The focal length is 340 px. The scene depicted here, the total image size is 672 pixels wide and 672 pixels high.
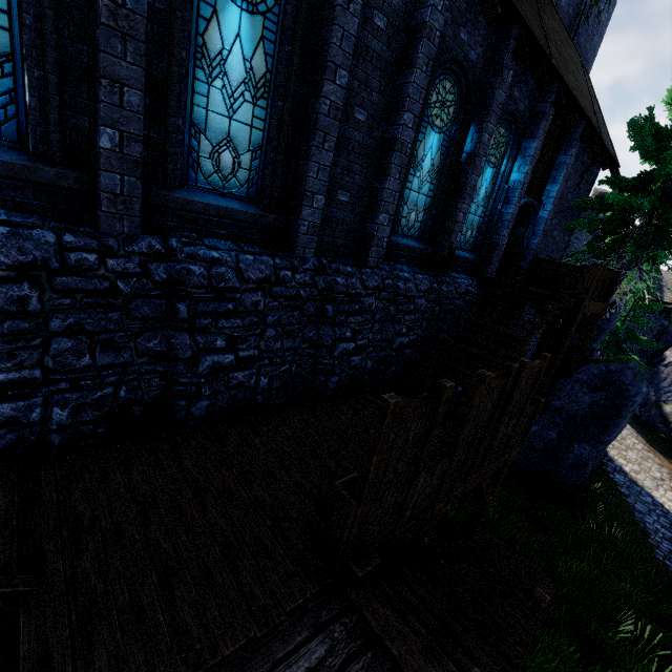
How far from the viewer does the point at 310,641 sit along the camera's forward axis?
10.4 ft

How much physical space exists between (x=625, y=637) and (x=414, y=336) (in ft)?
31.1

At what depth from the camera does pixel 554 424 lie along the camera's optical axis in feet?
42.5

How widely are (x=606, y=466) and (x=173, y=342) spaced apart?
21.3 m

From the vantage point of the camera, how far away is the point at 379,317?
818 centimetres

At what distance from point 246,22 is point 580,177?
1541cm

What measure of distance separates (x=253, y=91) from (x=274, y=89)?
38 cm

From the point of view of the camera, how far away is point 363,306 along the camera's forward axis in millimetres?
7637

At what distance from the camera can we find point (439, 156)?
8.49 metres

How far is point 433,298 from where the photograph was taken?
950cm

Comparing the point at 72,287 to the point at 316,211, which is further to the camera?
the point at 316,211

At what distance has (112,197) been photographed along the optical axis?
4234 millimetres

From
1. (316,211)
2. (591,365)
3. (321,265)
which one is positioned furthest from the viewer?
(591,365)

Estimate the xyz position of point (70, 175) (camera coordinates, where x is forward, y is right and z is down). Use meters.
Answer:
(4.11, -3.24, -1.96)

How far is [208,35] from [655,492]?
77.0ft

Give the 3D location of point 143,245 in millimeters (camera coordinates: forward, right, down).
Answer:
(4785, -2744, -1293)

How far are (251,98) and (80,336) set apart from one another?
4334mm

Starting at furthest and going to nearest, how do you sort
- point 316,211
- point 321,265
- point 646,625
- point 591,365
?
point 591,365 > point 646,625 > point 321,265 > point 316,211

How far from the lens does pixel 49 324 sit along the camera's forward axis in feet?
13.4

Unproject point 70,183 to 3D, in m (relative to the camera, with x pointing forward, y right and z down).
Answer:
(4.13, -3.26, -1.88)

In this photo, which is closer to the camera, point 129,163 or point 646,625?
point 129,163

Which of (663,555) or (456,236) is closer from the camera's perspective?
(456,236)

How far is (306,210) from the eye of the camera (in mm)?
6059
